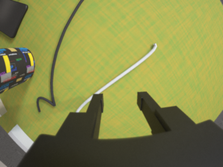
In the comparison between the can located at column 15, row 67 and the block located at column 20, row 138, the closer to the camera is the can.
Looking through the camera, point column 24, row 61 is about 12 cm away.
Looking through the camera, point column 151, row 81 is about 18 cm away.
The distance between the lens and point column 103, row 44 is 16 cm.
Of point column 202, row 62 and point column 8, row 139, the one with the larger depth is point column 8, row 139.
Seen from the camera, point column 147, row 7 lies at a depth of 14 cm.
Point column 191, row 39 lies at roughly 16 cm from the camera.
